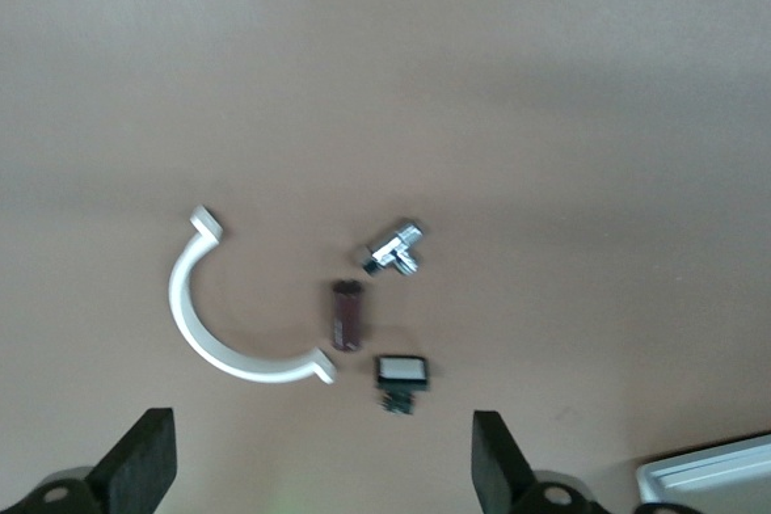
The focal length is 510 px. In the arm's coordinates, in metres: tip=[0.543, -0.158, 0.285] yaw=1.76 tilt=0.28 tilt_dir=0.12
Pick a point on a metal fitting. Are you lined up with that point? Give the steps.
Metal fitting: at (391, 251)
Going straight down, the gripper lands at: (349, 197)
Error right in the picture ≈ 0.036 m
Error up in the picture ≈ -0.042 m
Picture right, in the arm's axes = (cos(yaw), sin(yaw)) = (cos(1.76), sin(1.76)) = (-0.188, 0.982)
Picture up, in the arm's axes = (-sin(yaw), cos(yaw)) = (-0.982, -0.188)
Move = error right · picture right + error up · picture up = 0.036 · (-0.188, 0.982) + (-0.042) · (-0.982, -0.188) = (0.034, 0.043) m
Target = tip + move = (0.543, -0.158) + (0.034, 0.043) = (0.577, -0.115) m
Length of the move = √(0.034² + 0.043²) = 0.055 m
Lined up (within 0.02 m)? 0.055 ≥ 0.02, so no
